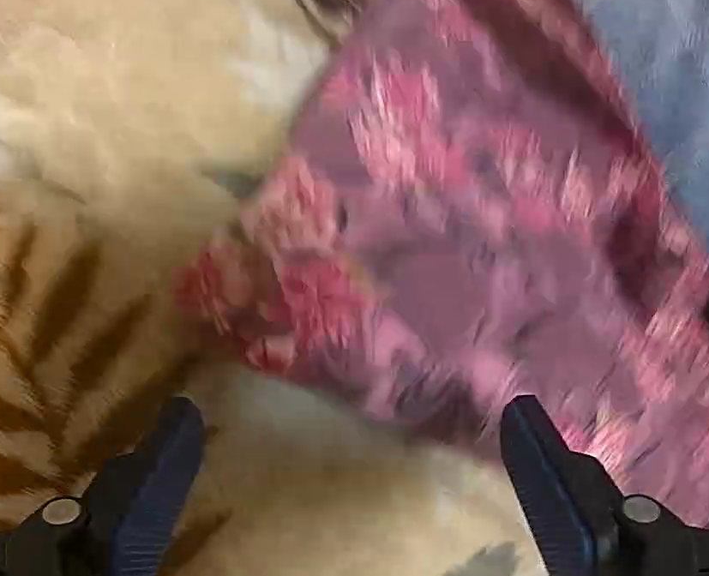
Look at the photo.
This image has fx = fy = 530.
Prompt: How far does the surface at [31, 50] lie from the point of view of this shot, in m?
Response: About 0.115 metres

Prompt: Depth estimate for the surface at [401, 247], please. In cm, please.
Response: About 14.2 centimetres

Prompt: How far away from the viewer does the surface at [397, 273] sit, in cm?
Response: About 13.8 centimetres

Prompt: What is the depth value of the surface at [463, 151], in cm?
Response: About 17.6 centimetres

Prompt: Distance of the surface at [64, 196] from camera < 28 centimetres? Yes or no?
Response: Yes

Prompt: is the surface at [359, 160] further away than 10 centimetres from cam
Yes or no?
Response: Yes

